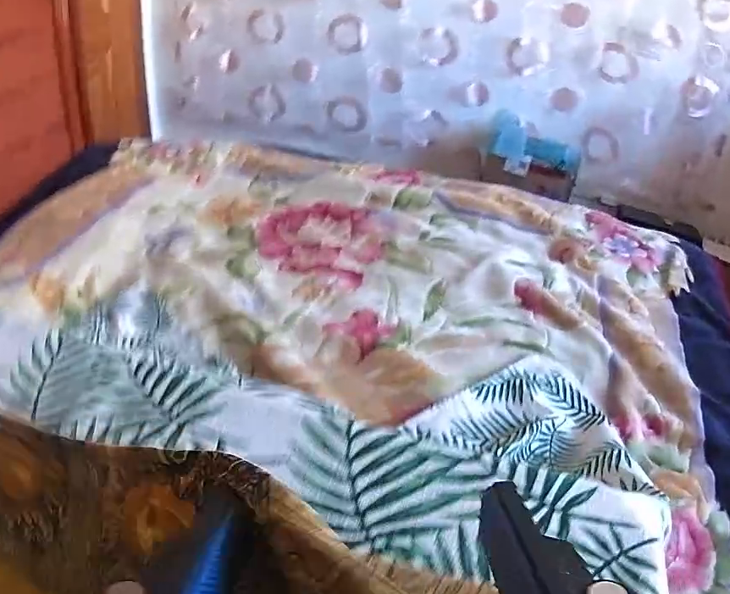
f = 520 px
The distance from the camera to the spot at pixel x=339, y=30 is 1.70 metres.
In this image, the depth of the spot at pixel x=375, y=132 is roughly 1.87 metres.
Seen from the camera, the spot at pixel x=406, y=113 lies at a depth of 1.81 metres.
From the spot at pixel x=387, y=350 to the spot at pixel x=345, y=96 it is 1.40 metres.
